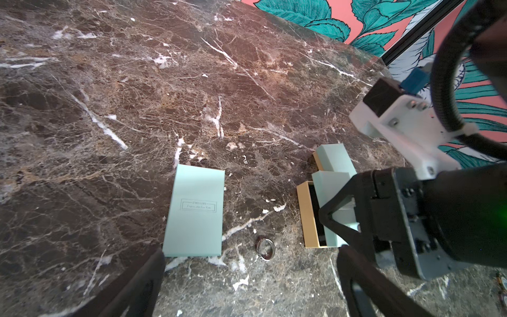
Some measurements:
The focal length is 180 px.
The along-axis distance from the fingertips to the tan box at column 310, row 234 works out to 95 mm.
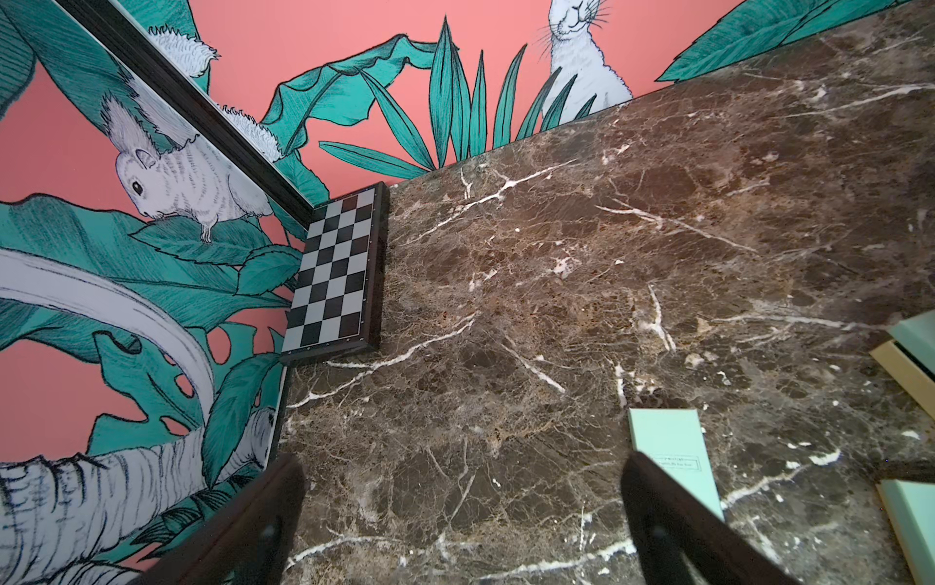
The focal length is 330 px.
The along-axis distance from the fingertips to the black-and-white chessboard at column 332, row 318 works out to 331 mm.
